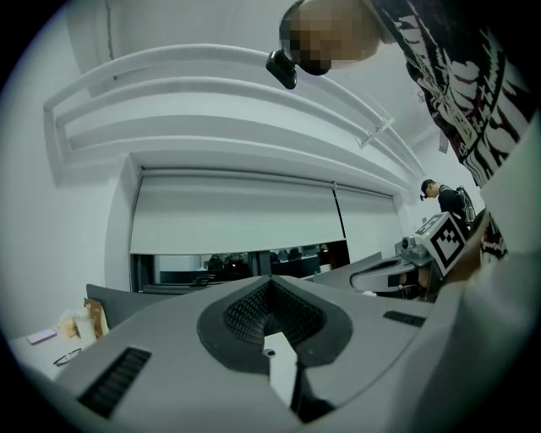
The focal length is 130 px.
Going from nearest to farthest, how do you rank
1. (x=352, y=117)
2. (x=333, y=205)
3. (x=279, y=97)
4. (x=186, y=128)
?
1. (x=279, y=97)
2. (x=186, y=128)
3. (x=352, y=117)
4. (x=333, y=205)

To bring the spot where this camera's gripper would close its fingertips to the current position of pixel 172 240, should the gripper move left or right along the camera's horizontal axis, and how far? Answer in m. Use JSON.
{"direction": "left", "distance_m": 0.615}

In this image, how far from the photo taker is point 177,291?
0.641 meters

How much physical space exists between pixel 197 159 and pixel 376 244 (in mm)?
2024

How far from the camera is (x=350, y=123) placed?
2.525ft

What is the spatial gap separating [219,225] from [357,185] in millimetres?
1572

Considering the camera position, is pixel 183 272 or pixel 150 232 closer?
pixel 150 232

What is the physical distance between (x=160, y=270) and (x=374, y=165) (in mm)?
2403

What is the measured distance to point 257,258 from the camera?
868 millimetres

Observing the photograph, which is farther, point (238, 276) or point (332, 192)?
point (332, 192)

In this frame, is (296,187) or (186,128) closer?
(186,128)

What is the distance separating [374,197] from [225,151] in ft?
6.601

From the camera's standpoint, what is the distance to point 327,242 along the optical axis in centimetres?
104.4

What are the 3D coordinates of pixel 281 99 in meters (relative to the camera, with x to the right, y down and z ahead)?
(0.074, -0.702, 0.612)

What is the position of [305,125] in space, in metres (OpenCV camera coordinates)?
(0.310, -0.759, 0.925)

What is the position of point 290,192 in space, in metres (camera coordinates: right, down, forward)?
(0.182, -0.195, 1.064)

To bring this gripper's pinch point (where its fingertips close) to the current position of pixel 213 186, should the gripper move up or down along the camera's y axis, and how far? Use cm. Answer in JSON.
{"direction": "up", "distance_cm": 26.2}

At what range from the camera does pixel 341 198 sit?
1267 mm

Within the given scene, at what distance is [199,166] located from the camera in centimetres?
82.3

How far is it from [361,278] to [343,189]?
55.35 inches

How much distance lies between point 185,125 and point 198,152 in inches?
9.22

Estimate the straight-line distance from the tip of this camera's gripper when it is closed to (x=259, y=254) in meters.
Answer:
0.790

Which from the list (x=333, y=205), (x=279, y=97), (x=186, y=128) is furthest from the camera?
(x=333, y=205)

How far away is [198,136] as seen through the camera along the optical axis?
0.739 m

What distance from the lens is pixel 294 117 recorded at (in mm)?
866

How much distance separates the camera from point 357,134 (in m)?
0.855

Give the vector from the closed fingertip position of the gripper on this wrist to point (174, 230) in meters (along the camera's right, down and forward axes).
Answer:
(-0.608, 0.043, 0.592)
